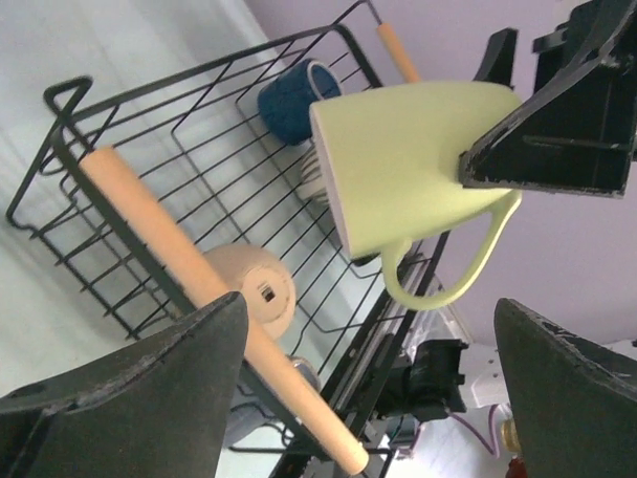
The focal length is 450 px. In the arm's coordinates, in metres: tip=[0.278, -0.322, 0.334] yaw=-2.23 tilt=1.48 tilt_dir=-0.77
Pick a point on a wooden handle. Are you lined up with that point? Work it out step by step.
Wooden handle: pixel (113, 177)
Going straight down, the gripper lands at: (34, 426)
Error right in the picture ≈ -0.056 m, ignoring height (the point only appears right of the landing spot because of the viewpoint)
Error up in the picture ≈ 0.090 m
Picture right, in the arm's axes = (cos(yaw), sin(yaw)) = (cos(-2.23), sin(-2.23)) = (-0.612, -0.790)
Picture up, in the arm's axes = (-sin(yaw), cos(yaw)) = (0.790, -0.612)
Move = error right × picture right + error up × picture up = -0.056 × (-0.612, -0.790) + 0.090 × (0.790, -0.612) = (0.105, -0.011) m
New position = tip + move = (0.278, -0.322) + (0.105, -0.011) = (0.383, -0.333) m
Distance to move = √(0.105² + (-0.011)²) = 0.106 m
Lined up (within 0.02 m)? 0.106 ≥ 0.02, so no
